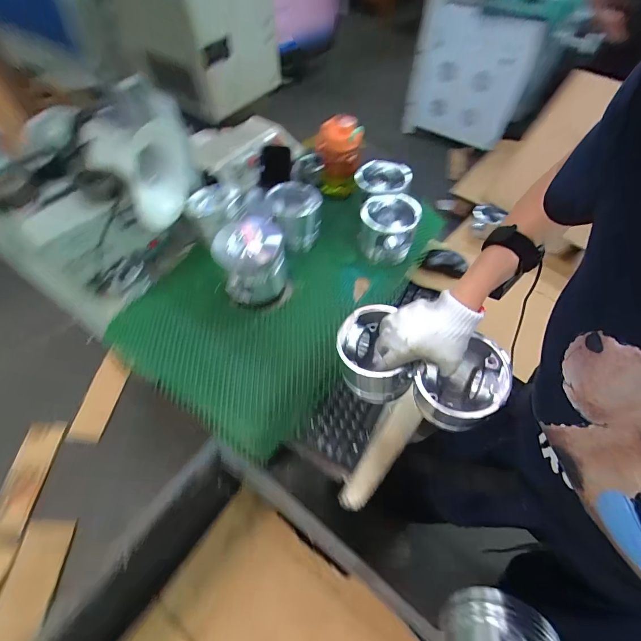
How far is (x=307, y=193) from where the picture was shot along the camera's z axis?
0.672 metres

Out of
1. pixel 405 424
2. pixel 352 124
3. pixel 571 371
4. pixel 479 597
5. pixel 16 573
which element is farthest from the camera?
pixel 16 573

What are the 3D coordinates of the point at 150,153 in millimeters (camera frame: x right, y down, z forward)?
(-299, -293, 578)

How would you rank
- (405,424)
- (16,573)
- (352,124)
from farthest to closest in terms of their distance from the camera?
(16,573), (352,124), (405,424)

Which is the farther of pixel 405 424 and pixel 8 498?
pixel 8 498

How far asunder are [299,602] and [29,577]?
101.6cm

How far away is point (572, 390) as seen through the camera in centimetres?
22.1

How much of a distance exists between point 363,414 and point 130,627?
664mm

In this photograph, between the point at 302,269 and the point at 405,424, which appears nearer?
the point at 405,424

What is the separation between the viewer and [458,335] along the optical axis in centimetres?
38.1

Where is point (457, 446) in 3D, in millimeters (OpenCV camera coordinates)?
(214, 196, 512)

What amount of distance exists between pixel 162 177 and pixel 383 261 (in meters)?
0.463

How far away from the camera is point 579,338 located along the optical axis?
0.220m

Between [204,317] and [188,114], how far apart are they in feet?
1.085

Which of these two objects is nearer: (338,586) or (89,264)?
(89,264)

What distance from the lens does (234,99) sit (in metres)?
0.336

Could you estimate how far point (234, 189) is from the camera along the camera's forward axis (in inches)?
28.82

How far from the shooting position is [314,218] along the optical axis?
662 millimetres

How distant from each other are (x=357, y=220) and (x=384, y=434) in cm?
48.5

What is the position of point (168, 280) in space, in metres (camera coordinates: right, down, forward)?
(-0.344, -0.090, 0.743)

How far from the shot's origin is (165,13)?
0.885ft

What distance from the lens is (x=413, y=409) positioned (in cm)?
58.3

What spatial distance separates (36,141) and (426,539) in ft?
4.998
